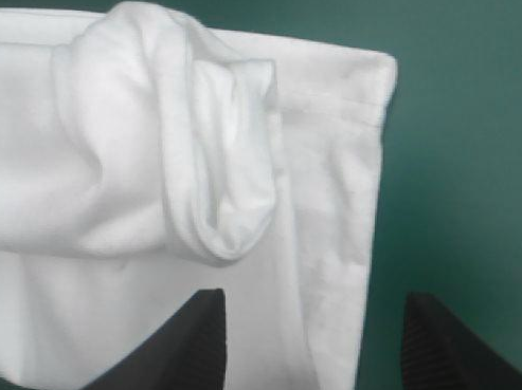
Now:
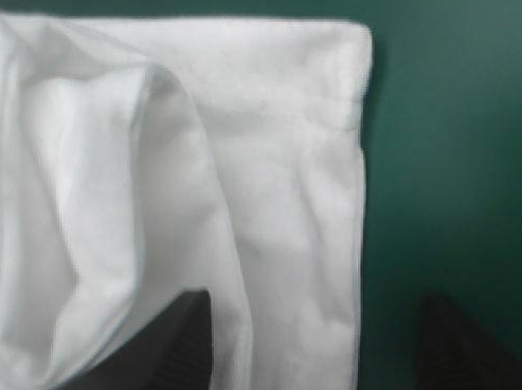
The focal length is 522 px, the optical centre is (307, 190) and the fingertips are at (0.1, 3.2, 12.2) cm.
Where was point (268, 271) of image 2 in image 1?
[301, 226]
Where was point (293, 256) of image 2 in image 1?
[321, 217]
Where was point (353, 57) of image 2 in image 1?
[387, 77]
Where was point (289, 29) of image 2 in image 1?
[341, 52]
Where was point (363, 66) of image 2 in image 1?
[391, 84]
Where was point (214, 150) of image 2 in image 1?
[283, 131]
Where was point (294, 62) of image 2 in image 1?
[339, 76]
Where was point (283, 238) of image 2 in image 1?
[313, 204]
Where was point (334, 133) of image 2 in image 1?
[366, 128]
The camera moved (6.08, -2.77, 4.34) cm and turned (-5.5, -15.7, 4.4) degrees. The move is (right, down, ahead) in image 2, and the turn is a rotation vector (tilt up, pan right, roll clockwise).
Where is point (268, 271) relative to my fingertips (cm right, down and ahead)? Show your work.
Match in image 1: (301, 226)
Lens distortion: small
With the camera's turn undone = (301, 226) rotated by (5.5, 15.7, -4.4) degrees = (448, 171)
Parallax in x = 448 - 268 = 180 px
Pixels from centre = 448 - 307 = 141 px
Depth = (focal length · move right - pixels from centre · move ahead) / parallax = (522 · 6.08 - 141 · 4.34) / 180 = (3173.76 - 611.94) / 180 = 2561.82 / 180 = 14.2 cm
Right of the camera = (x - centre x) · depth / focal length = (268 - 307) · 14.2 / 522 = -1.1 cm
Down from the camera = (y - centre y) · depth / focal length = (271 - 190) · 14.2 / 522 = 2.2 cm
Offset = (right, down, depth) - fingertips = (-1.1, 2.2, 14.2) - (0.1, 3.2, 12.2) = (-1.2, -1.0, 2.0) cm
Would the fingertips close on that exact spot? no
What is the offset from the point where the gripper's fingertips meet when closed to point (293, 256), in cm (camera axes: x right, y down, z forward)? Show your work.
Match in image 1: (321, 217)
Lens distortion: small
With the camera's turn undone = (321, 217) rotated by (5.5, 15.7, -4.4) degrees = (469, 160)
Parallax in x = 469 - 293 = 176 px
Pixels from centre = 469 - 307 = 162 px
Depth = (focal length · move right - pixels from centre · move ahead) / parallax = (522 · 6.08 - 162 · 4.34) / 176 = (3173.76 - 703.08) / 176 = 2470.68 / 176 = 14.0 cm
Right of the camera = (x - centre x) · depth / focal length = (293 - 307) · 14.0 / 522 = -0.4 cm
Down from the camera = (y - centre y) · depth / focal length = (256 - 190) · 14.0 / 522 = 1.8 cm
Offset = (right, down, depth) - fingertips = (-0.4, 1.8, 14.0) - (0.1, 3.2, 12.2) = (-0.5, -1.4, 1.8) cm
Would the fingertips close on that exact spot? no
